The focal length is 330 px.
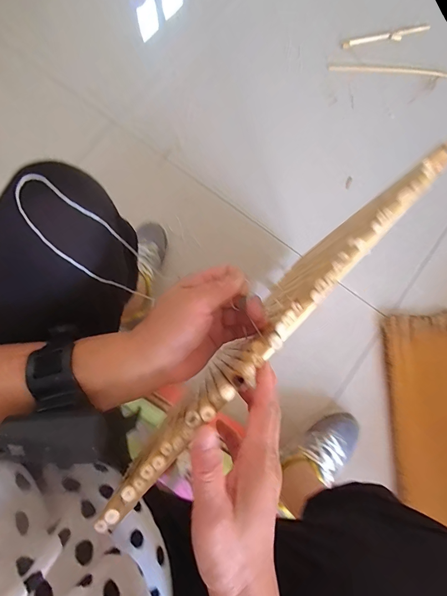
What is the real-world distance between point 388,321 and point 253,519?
65.5cm

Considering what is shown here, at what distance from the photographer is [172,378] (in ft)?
0.940

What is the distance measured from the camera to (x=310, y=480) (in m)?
0.585

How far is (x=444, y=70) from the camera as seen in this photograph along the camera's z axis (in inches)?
34.89

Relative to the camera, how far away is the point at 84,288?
299 mm

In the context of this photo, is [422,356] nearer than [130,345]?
No

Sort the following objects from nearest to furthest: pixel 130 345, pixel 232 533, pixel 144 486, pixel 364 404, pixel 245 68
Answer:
pixel 232 533 < pixel 144 486 < pixel 130 345 < pixel 364 404 < pixel 245 68

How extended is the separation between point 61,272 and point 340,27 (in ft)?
3.324

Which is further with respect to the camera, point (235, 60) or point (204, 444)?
point (235, 60)

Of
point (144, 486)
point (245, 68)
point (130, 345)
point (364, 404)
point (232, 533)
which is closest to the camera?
point (232, 533)

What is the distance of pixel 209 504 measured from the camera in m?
0.204

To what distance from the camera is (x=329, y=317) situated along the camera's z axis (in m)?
0.798

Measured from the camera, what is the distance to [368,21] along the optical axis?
88.8cm

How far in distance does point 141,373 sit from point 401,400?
67.8 cm

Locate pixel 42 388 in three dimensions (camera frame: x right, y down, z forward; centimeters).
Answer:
(-14.2, 7.1, 26.2)

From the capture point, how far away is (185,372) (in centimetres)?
29.1

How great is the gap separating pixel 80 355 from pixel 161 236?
0.547m

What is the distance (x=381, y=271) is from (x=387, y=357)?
20.1cm

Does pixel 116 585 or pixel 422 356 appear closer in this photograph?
pixel 116 585

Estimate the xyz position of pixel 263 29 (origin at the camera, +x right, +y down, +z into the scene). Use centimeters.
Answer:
(10.3, -69.8, 87.1)

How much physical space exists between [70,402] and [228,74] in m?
0.884

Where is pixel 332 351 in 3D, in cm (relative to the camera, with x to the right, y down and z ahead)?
(25.3, 12.4, 77.8)

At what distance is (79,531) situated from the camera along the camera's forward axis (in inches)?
10.91
